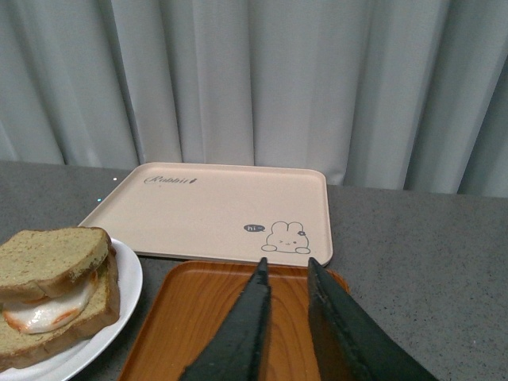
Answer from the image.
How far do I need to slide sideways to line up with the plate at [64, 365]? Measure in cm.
left: 17.0 centimetres
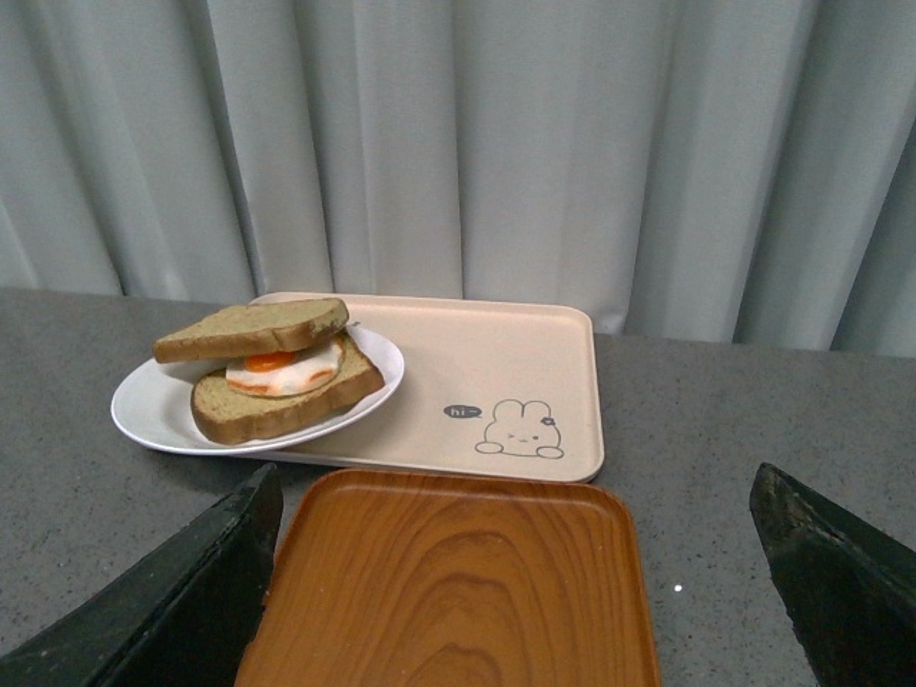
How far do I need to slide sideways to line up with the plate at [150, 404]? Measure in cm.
left: 25.3 centimetres
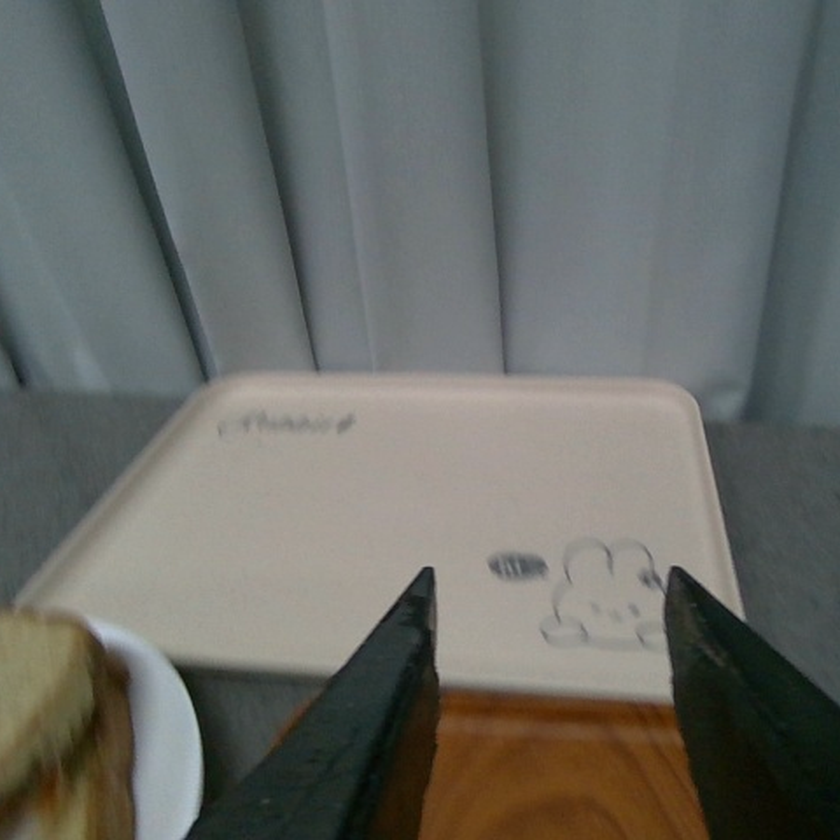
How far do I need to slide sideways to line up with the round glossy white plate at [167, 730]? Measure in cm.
left: 13.4 centimetres
